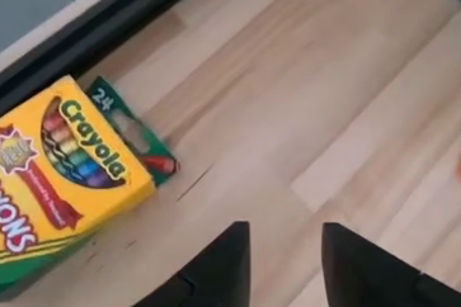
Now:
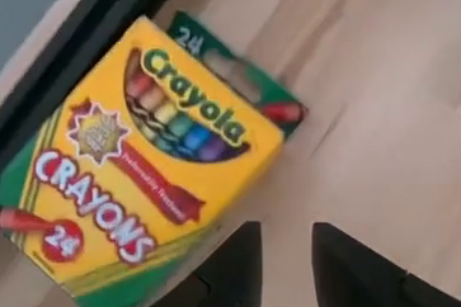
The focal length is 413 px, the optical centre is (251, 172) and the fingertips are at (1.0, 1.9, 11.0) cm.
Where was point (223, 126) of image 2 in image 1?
[109, 164]
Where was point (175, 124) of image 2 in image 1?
[74, 156]
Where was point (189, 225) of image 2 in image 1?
[67, 230]
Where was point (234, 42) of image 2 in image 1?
[136, 107]
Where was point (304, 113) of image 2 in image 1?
[176, 168]
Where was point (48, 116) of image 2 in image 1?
out of view
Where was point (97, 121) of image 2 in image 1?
[14, 142]
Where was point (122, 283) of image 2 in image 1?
[2, 266]
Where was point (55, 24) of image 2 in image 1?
[0, 66]
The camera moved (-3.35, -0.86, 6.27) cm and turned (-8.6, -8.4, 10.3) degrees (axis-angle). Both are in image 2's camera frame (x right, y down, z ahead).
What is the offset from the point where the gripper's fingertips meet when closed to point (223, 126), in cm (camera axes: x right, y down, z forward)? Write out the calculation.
Same point in image 1: (109, 164)
Lens distortion: small
Corrected for the turn = (109, 164) rotated by (8.6, 8.4, -10.3) degrees = (168, 123)
Parallax in x = 168 - 223 = -55 px
Pixels from centre = 168 - 251 = -83 px
Depth = (focal length * move right - pixels from centre * move ahead) / parallax = (413 * (-3.35) - (-83) * 6.27) / (-55) = (-1383.55 - (-520.41)) / (-55) = -863.14 / (-55) = 15.7 cm
Right of the camera = (x - centre x) * depth / focal length = (223 - 251) * 15.7 / 413 = -1.1 cm
Down from the camera = (y - centre y) * depth / focal length = (126 - 172) * 15.7 / 413 = -1.7 cm
From the fingertips = (right, down, depth) - fingertips = (-1.1, -1.7, 15.7) - (1.0, 1.9, 11.0) = (-2.1, -3.6, 4.7) cm
Would the fingertips close on that exact spot? no
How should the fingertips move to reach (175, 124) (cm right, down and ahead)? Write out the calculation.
Same point in image 1: (74, 156)
Lens distortion: small
Corrected for the turn = (74, 156) rotated by (8.6, 8.4, -10.3) degrees = (135, 121)
Parallax in x = 135 - 175 = -40 px
Pixels from centre = 135 - 251 = -116 px
Depth = (focal length * move right - pixels from centre * move ahead) / parallax = (413 * (-3.35) - (-116) * 6.27) / (-40) = (-1383.55 - (-727.32)) / (-40) = -656.23 / (-40) = 16.4 cm
Right of the camera = (x - centre x) * depth / focal length = (175 - 251) * 16.4 / 413 = -3.0 cm
Down from the camera = (y - centre y) * depth / focal length = (124 - 172) * 16.4 / 413 = -1.9 cm
From the fingertips = (right, down, depth) - fingertips = (-3.0, -1.9, 16.4) - (1.0, 1.9, 11.0) = (-4.0, -3.8, 5.4) cm
Would the fingertips close on that exact spot? no
